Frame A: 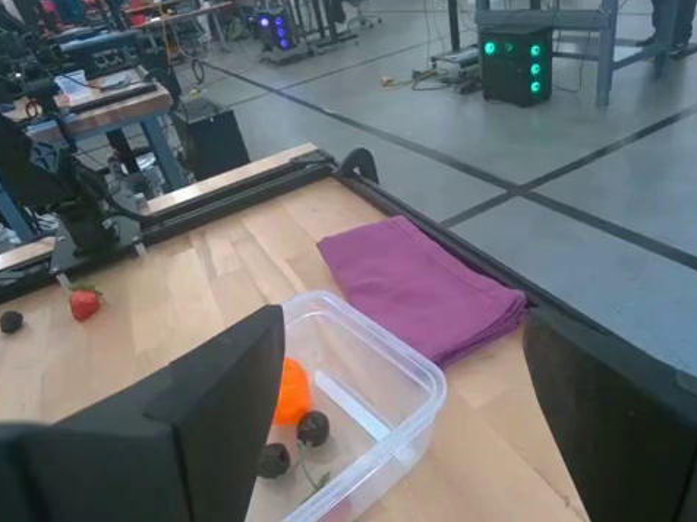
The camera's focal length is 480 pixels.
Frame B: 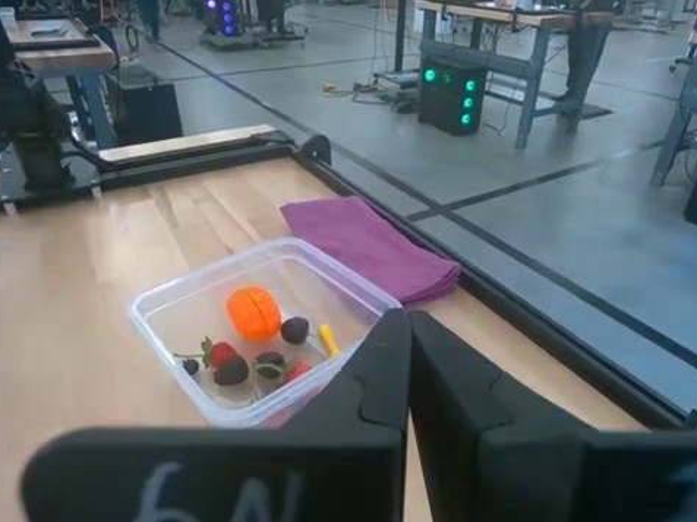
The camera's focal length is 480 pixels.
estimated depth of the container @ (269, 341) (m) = 0.43
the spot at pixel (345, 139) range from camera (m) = 3.43
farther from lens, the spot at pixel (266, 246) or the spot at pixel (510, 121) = spot at pixel (510, 121)
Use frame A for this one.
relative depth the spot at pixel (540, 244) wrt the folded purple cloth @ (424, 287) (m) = 1.47
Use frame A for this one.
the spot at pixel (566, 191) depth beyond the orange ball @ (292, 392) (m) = 1.88
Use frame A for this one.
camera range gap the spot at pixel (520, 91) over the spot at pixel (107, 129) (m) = 1.43
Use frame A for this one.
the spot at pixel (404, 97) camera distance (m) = 3.97
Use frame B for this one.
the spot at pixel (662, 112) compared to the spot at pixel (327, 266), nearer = spot at pixel (327, 266)
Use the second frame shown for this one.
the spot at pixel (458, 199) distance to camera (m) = 2.63
